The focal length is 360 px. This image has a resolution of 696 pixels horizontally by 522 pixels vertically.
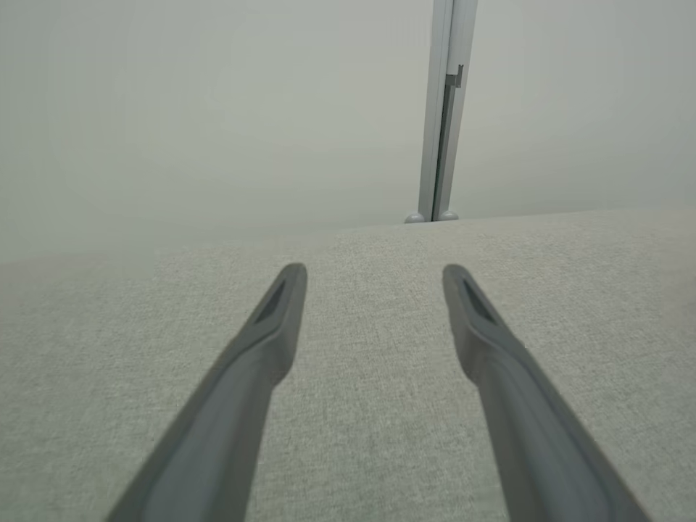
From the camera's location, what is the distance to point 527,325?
225 mm

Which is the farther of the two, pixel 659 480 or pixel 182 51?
pixel 182 51

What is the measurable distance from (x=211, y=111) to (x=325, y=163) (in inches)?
7.56

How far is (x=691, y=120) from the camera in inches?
24.36

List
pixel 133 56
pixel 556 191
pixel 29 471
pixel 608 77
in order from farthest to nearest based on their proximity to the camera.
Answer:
pixel 556 191 > pixel 608 77 > pixel 133 56 > pixel 29 471

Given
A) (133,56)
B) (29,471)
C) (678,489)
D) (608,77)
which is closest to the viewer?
(678,489)

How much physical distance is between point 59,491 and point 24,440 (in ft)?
0.140

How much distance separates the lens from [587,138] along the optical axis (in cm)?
62.8

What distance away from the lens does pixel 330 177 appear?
0.633 metres

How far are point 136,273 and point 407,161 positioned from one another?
46.5 centimetres

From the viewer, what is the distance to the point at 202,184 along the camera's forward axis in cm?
62.6

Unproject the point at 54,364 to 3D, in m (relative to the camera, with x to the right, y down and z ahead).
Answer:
(-0.177, 0.063, 0.228)

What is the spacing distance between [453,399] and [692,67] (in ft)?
2.700

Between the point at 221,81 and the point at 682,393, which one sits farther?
the point at 221,81

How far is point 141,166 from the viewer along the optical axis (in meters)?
0.602

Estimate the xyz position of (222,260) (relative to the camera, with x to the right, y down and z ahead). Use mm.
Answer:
(-112, 0, 331)

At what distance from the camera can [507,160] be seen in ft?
2.113

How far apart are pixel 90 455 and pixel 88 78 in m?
0.563

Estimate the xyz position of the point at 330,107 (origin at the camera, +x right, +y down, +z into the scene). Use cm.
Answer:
(-2.8, -24.8, 57.1)

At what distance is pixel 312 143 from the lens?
1.970 ft

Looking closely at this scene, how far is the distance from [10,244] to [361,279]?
71.4 centimetres

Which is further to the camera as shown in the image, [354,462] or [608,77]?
[608,77]

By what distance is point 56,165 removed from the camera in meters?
0.592
